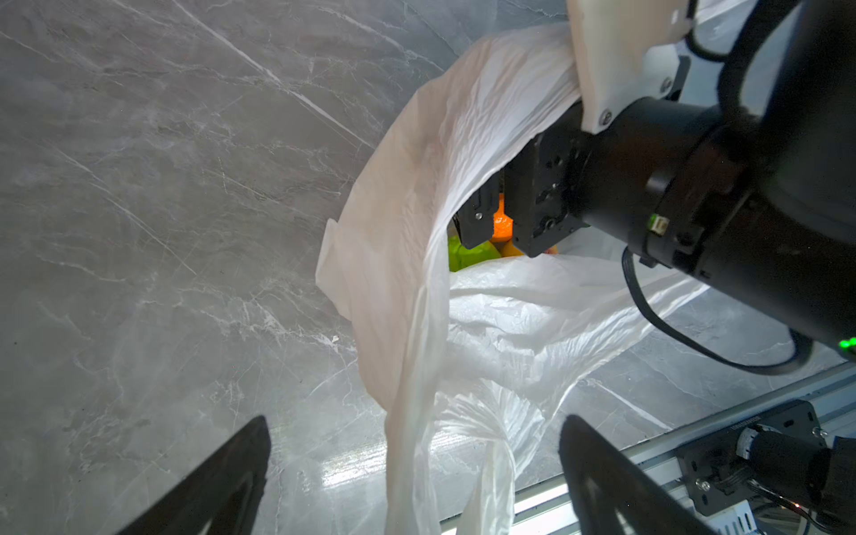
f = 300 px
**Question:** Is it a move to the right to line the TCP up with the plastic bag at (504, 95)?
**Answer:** yes

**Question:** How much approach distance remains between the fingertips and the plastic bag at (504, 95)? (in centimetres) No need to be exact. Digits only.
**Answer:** 8

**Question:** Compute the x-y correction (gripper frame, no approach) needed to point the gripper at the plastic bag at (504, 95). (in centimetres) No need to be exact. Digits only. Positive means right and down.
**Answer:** (4, -9)

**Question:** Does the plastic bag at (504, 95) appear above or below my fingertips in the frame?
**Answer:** above

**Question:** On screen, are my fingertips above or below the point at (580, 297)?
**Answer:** below

